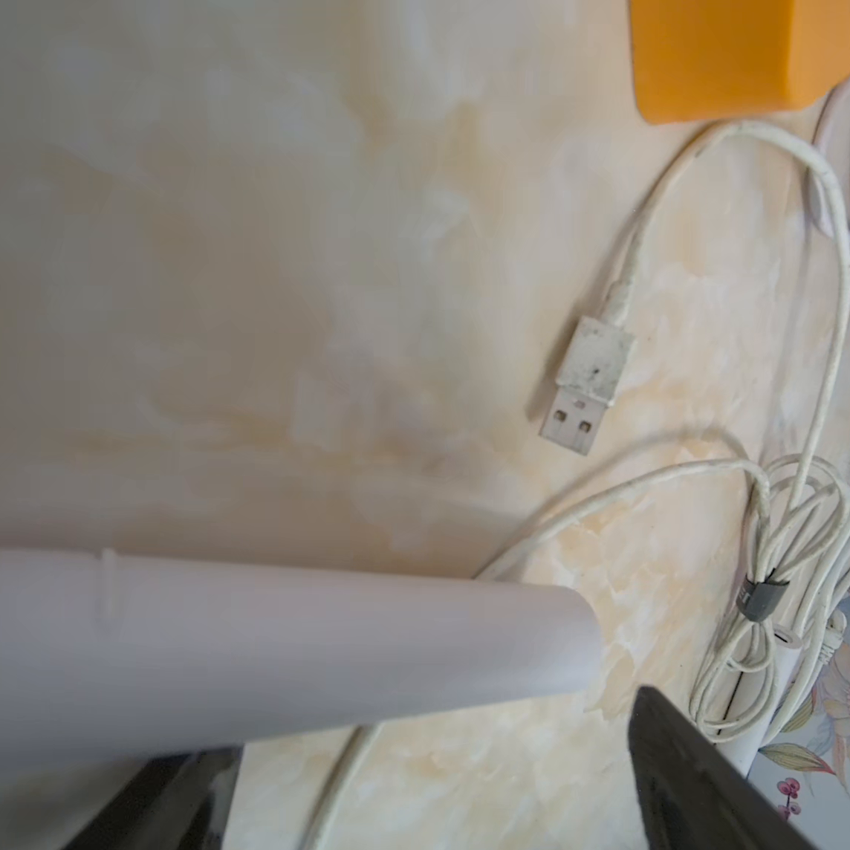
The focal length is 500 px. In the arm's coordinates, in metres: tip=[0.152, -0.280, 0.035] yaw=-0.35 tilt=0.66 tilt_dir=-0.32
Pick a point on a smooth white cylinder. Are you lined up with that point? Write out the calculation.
Smooth white cylinder: at (117, 642)
Going straight down, the gripper lands at: (438, 717)
Offset right in the picture ≈ -0.043 m
Offset up in the picture ≈ 0.040 m
Picture right, in the arm's axes = (cos(yaw), sin(yaw)) = (cos(-0.35), sin(-0.35)) = (0.939, -0.343)
Picture up, in the arm's axes = (-sin(yaw), cos(yaw)) = (0.343, 0.939)
Move = offset right × picture right + offset up × picture up = -0.043 × (0.939, -0.343) + 0.040 × (0.343, 0.939) = (-0.027, 0.052) m
New position = tip + move = (0.152, -0.280) + (-0.027, 0.052) = (0.125, -0.228) m
Distance to move = √((-0.027)² + 0.052²) = 0.059 m
Lined up (within 0.02 m)? 0.059 ≥ 0.02, so no
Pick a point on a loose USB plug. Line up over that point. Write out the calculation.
Loose USB plug: at (588, 385)
Going straight down, the gripper lands at: (438, 717)
Offset right in the picture ≈ 0.053 m
Offset up in the picture ≈ 0.047 m
Picture right, in the arm's axes = (cos(yaw), sin(yaw)) = (cos(-0.35), sin(-0.35)) = (0.939, -0.343)
Picture up, in the arm's axes = (-sin(yaw), cos(yaw)) = (0.343, 0.939)
Move = offset right × picture right + offset up × picture up = 0.053 × (0.939, -0.343) + 0.047 × (0.343, 0.939) = (0.066, 0.026) m
New position = tip + move = (0.152, -0.280) + (0.066, 0.026) = (0.218, -0.254) m
Distance to move = √(0.066² + 0.026²) = 0.071 m
Lined up before moving (within 0.02 m)? 0.071 ≥ 0.02, so no
